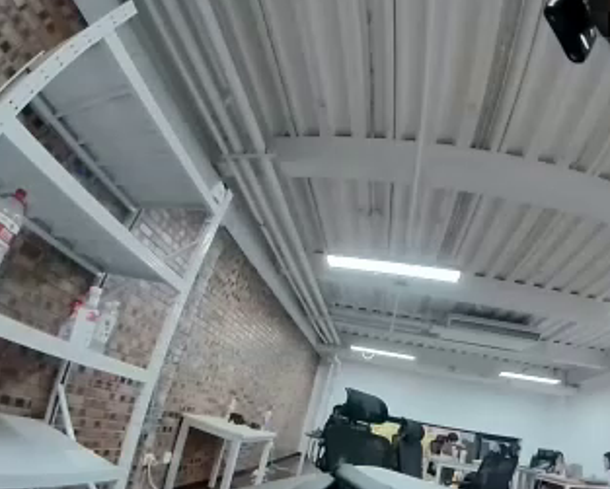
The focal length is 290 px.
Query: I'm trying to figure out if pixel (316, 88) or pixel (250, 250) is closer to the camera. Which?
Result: Pixel (316, 88)
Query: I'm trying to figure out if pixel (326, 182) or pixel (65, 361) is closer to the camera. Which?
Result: Pixel (65, 361)
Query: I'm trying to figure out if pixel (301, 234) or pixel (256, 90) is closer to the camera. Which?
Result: Pixel (256, 90)
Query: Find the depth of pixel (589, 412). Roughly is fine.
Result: Roughly 2.8 metres
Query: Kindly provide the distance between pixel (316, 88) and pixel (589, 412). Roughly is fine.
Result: Roughly 5.5 metres
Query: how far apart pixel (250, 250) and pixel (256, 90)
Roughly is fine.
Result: Roughly 1.4 metres
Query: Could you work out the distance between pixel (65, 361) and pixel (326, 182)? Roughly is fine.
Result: Roughly 2.2 metres
